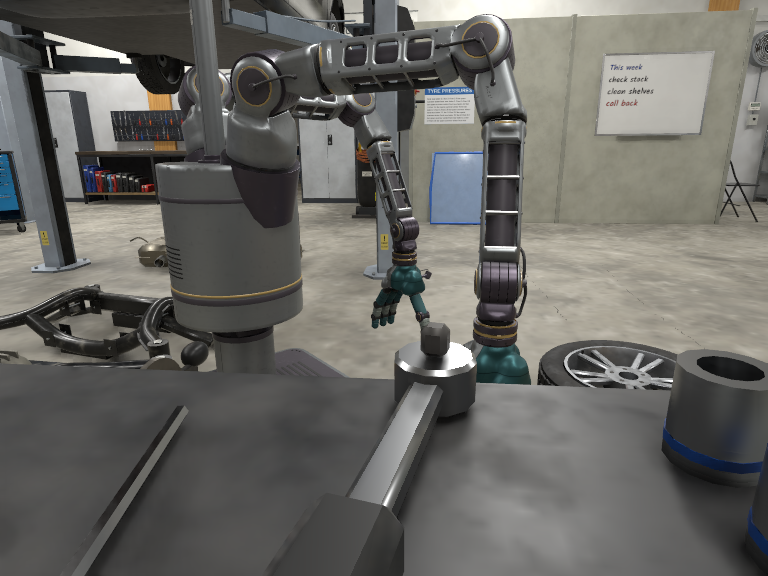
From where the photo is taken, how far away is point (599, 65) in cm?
570.8

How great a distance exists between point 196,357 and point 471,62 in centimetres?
167.3

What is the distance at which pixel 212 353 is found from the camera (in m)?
2.492

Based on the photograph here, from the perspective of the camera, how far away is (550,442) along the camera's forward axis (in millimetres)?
201

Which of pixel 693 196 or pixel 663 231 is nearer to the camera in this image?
pixel 663 231

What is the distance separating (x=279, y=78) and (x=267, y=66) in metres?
0.037

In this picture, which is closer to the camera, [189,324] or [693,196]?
[189,324]

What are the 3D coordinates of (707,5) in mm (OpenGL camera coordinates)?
(4874, 4256, -7457)

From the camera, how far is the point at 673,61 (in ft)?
18.399

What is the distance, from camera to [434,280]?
12.310ft

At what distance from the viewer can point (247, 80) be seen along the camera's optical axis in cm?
105.0

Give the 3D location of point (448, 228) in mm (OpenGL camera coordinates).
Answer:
(776, 716, -5957)

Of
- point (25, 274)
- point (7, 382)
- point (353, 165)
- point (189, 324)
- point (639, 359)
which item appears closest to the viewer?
point (7, 382)

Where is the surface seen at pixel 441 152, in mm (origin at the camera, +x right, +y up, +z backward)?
(712, 1679, -6133)

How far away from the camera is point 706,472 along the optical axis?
6.97 inches

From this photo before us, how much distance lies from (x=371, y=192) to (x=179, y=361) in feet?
15.172

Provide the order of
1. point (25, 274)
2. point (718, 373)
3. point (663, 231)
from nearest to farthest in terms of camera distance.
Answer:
1. point (718, 373)
2. point (25, 274)
3. point (663, 231)

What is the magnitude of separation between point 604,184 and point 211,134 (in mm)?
5834

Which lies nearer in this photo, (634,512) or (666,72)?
(634,512)

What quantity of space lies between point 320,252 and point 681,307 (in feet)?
9.839

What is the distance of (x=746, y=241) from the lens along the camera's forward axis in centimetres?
504.7

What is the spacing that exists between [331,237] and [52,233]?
2.565 metres

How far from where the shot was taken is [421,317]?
161.2 centimetres
